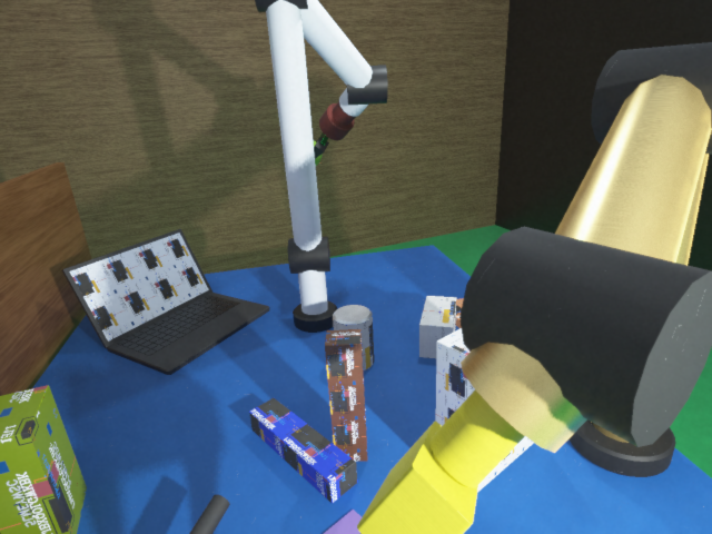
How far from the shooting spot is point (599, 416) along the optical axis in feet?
0.789

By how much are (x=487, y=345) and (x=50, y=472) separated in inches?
20.98

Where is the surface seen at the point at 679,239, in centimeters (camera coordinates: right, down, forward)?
(22.0, -1.9, 30.8)

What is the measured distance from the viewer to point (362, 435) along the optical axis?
0.633 meters

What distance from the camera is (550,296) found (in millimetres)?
253

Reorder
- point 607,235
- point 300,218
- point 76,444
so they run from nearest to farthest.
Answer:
1. point 607,235
2. point 76,444
3. point 300,218

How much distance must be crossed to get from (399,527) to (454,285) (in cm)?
95.2

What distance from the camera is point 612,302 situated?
0.755 feet

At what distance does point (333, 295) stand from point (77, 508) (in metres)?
0.704

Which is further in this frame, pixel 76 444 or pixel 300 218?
pixel 300 218

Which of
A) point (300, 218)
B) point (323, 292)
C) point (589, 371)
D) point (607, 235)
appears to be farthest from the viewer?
point (323, 292)

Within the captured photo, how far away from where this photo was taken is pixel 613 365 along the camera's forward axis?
0.223 m

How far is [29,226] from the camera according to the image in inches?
38.21

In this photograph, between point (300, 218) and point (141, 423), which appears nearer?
point (141, 423)

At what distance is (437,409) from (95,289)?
79.0cm

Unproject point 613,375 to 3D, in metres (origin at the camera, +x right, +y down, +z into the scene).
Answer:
(0.127, 0.053, 0.223)

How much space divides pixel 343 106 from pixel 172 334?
0.632 meters

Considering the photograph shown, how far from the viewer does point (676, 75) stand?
0.416 meters

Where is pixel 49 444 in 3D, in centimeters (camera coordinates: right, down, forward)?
(-36.3, 21.0, 53.6)

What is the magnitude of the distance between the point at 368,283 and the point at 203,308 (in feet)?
1.419

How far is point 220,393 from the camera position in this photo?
81.6cm

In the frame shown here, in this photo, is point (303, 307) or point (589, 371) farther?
point (303, 307)

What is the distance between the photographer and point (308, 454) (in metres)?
0.617
